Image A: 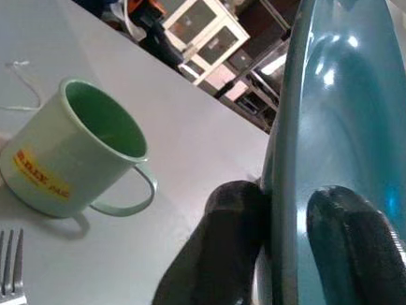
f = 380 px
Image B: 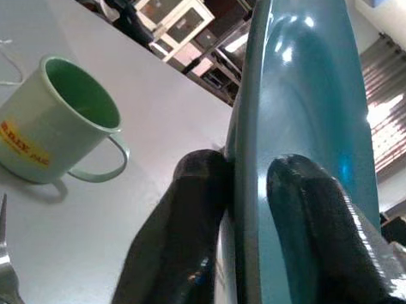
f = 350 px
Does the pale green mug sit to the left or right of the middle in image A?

Left

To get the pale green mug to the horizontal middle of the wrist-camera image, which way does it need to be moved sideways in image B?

Right

